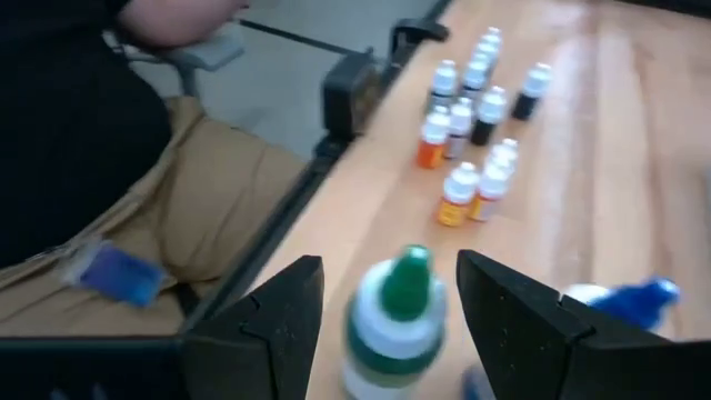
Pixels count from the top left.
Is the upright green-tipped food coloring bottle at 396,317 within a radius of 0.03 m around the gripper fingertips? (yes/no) yes
